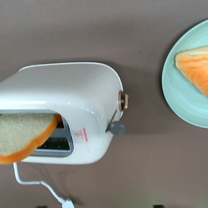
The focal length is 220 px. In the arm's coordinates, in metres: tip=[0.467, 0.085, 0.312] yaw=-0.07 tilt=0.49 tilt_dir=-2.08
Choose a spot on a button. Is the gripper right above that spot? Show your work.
Button: at (116, 127)
Where the gripper would land: (148, 69)
Offset right in the picture ≈ -0.030 m
Offset up in the picture ≈ -0.043 m
Picture right, in the arm's axes = (cos(yaw), sin(yaw)) = (cos(-0.07), sin(-0.07)) = (0.998, -0.070)
Picture up, in the arm's axes = (-sin(yaw), cos(yaw)) = (0.070, 0.998)
Move = offset right × picture right + offset up × picture up = -0.030 × (0.998, -0.070) + (-0.043) × (0.070, 0.998) = (-0.033, -0.041) m
New position = tip + move = (0.467, 0.085) + (-0.033, -0.041) = (0.434, 0.044) m
Distance to move = √((-0.033)² + (-0.041)²) = 0.053 m
Lined up (within 0.02 m)? 0.053 ≥ 0.02, so no
